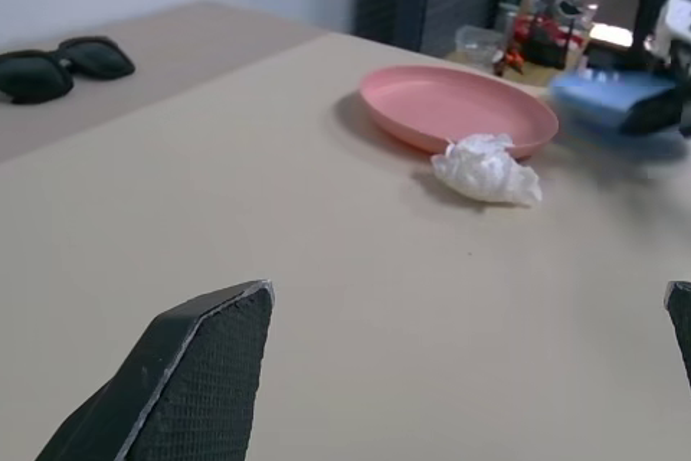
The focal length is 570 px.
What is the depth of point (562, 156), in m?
0.53
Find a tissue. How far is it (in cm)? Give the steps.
Location: (477, 167)
Opposite edges: (434, 169), (533, 169)
Size in the image = 533 - 434 = 99 px
True size: about 7.5 cm
Distance from the camera = focal length * true size / size in the image = 570 * 7.5 / 99 = 43.2 cm
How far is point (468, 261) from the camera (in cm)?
36.6
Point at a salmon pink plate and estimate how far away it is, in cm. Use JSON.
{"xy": [432, 107], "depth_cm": 56.8}
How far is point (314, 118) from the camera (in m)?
0.52
